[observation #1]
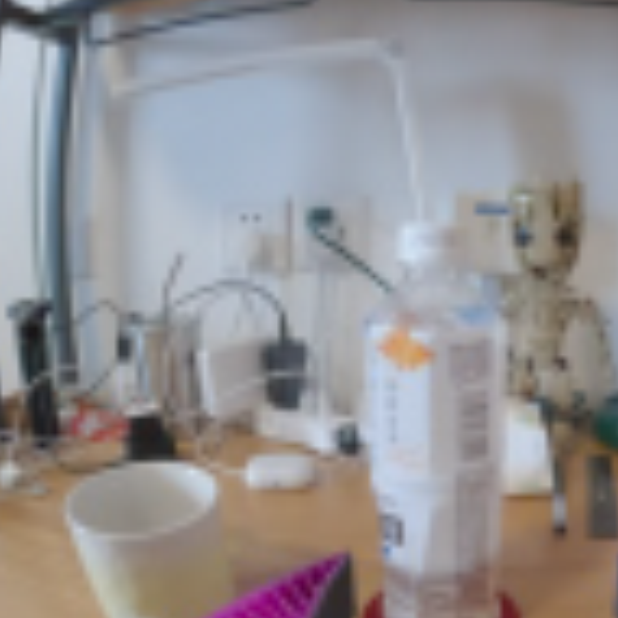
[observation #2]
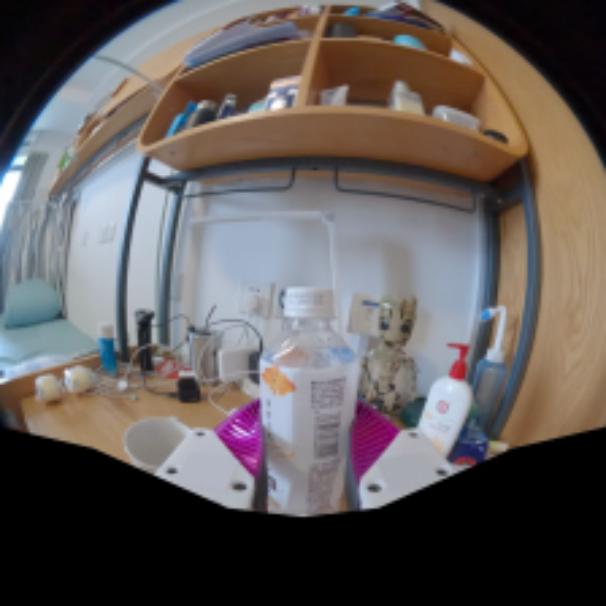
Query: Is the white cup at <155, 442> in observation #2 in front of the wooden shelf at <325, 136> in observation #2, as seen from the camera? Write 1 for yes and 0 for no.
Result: 1
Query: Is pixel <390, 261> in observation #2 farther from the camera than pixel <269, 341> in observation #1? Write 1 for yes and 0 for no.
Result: 0
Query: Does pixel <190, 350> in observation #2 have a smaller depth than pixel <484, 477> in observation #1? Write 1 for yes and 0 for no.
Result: 0
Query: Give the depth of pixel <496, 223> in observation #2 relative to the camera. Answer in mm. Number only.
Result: 385
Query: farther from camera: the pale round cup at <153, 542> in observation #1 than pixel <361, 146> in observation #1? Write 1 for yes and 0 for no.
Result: 0
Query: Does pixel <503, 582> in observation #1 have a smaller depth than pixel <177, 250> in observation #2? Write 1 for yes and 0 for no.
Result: 1
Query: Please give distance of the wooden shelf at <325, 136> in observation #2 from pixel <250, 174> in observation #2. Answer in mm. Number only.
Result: 218
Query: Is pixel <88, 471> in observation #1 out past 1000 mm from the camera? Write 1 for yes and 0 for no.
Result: 0
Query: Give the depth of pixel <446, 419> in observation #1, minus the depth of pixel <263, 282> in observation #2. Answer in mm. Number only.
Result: -349
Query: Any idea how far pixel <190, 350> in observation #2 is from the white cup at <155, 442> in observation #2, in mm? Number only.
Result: 278
